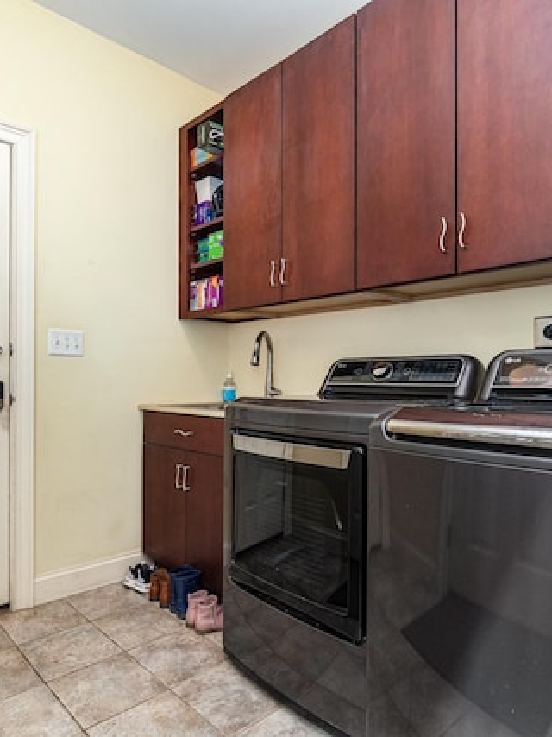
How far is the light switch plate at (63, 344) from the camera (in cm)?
227.5
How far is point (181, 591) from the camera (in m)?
2.076
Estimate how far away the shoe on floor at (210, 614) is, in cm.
192.5
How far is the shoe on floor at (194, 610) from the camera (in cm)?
198.0
